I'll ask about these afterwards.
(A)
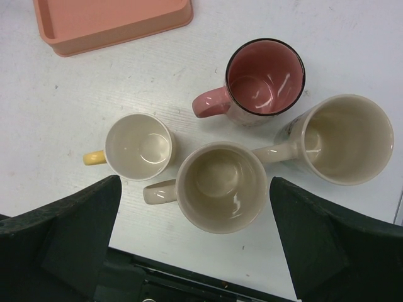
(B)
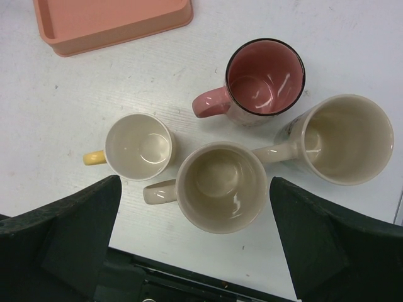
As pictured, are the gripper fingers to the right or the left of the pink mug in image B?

left

